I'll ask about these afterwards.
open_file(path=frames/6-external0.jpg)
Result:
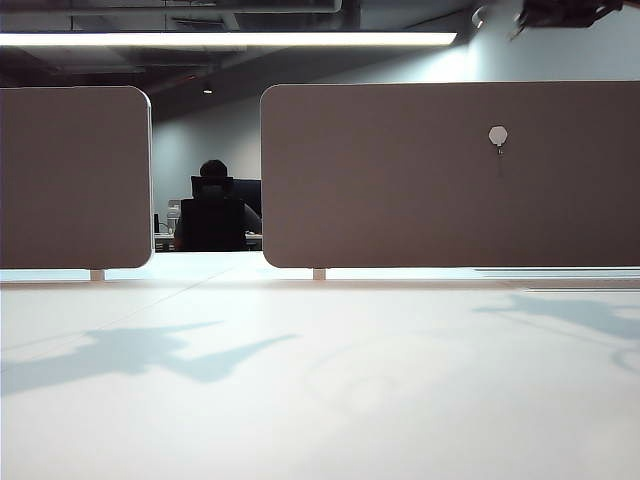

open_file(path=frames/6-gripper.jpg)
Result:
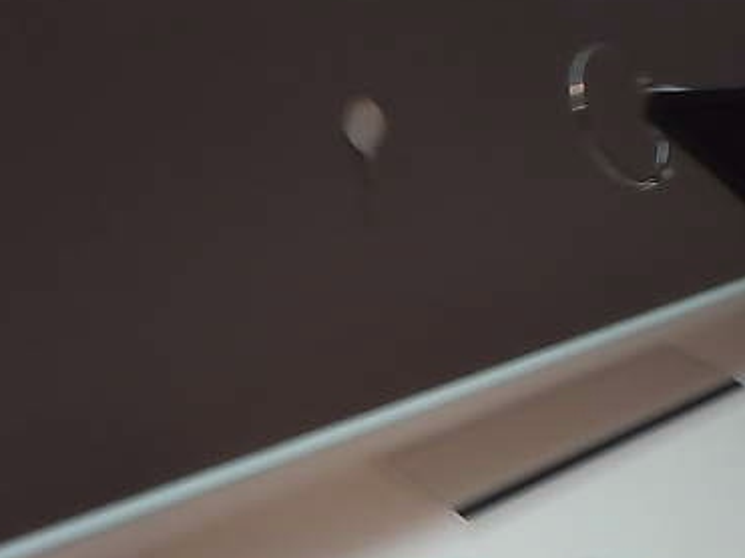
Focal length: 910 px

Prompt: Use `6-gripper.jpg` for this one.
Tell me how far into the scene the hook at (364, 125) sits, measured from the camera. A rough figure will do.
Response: 611 millimeters

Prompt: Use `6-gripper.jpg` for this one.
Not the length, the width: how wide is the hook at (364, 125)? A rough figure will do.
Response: 37 millimeters

